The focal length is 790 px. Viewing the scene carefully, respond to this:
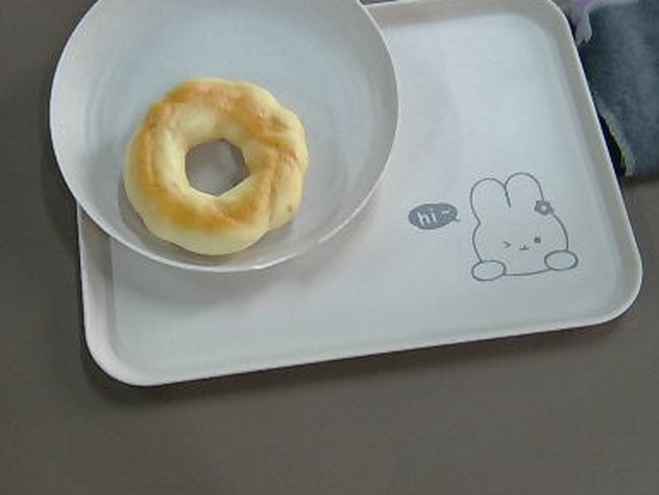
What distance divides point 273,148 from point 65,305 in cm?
14.6

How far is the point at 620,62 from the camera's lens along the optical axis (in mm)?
494

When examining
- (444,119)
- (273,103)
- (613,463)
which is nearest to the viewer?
(613,463)

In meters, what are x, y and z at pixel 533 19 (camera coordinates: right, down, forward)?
(0.125, -0.140, 0.515)

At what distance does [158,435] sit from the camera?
411 mm

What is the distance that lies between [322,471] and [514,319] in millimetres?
135

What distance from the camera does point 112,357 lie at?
1.385 ft

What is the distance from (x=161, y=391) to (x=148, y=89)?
18.3 cm

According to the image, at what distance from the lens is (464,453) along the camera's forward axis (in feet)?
1.369

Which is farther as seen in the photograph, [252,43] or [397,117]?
[252,43]

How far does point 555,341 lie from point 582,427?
4.8 cm

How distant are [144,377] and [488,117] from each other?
0.835ft

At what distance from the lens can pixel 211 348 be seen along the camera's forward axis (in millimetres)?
430

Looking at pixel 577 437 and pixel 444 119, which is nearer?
pixel 577 437

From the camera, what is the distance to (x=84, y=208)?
1.404ft

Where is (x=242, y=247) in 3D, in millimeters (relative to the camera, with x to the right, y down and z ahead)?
(-48, 0, 433)

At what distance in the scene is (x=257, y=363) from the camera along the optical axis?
424 millimetres

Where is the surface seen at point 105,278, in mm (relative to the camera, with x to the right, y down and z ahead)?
(-127, 17, 440)

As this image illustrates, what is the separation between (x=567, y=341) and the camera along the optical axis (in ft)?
1.453

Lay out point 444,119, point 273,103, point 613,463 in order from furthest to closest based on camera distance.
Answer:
point 444,119
point 273,103
point 613,463

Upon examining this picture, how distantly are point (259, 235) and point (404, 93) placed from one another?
0.135 m

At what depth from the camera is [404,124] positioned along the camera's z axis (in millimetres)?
487
